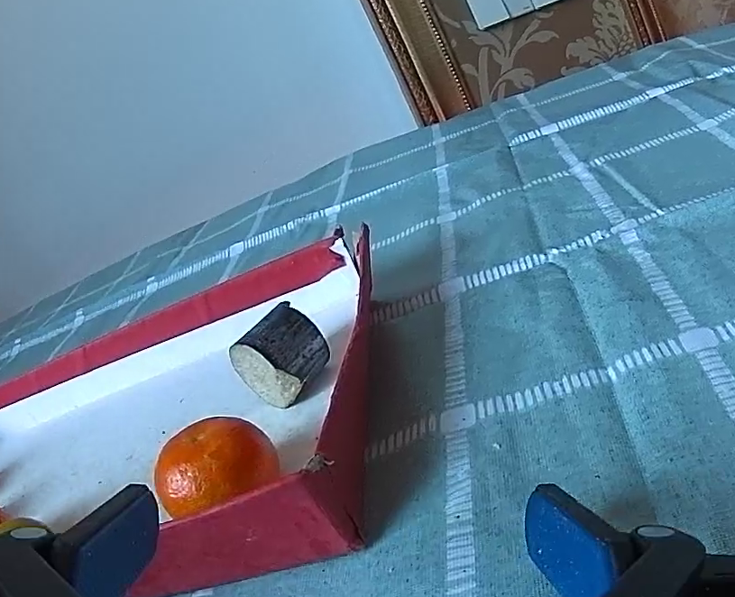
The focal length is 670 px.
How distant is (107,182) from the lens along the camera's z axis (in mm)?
912

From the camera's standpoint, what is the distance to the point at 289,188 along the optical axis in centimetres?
68.4

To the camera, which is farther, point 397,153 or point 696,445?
point 397,153

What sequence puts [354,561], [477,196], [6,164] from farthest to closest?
[6,164]
[477,196]
[354,561]

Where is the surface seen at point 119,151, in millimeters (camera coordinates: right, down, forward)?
(-349, -212, 899)

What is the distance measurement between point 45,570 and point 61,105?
937 mm

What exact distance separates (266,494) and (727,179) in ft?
0.89

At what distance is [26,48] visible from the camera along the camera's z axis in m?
0.83

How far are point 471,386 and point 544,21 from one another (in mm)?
777

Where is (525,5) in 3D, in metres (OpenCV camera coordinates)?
(0.218, -0.404, 0.853)

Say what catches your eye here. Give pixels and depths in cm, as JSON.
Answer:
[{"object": "dark stub", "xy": [280, 362], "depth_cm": 27.7}]

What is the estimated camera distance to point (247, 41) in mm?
868

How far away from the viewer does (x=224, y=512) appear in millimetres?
188

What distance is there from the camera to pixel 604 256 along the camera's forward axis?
0.948ft

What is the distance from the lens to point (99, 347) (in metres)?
0.39

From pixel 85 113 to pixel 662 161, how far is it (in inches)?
31.06

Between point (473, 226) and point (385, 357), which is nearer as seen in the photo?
point (385, 357)

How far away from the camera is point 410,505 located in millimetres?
205
